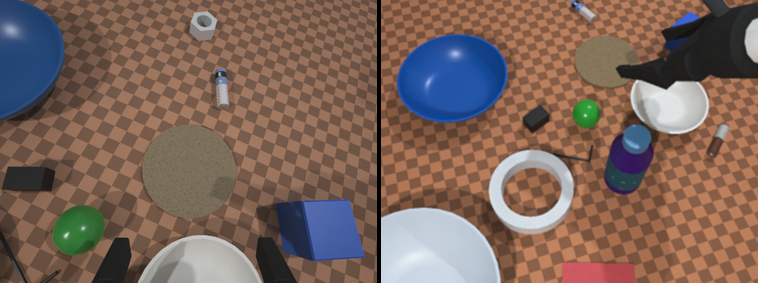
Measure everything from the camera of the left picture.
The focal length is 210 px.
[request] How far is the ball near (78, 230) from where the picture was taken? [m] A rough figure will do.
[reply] Approximately 0.16 m.
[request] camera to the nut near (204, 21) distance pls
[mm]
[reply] 291 mm or so.
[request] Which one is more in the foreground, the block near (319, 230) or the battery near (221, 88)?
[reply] The block is the nearer one.
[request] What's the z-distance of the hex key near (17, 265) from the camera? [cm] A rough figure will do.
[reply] The hex key near (17, 265) sits about 18 cm away.
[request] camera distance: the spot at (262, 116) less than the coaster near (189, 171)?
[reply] No
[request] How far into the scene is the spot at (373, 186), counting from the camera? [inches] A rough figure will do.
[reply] It's 10 in away.
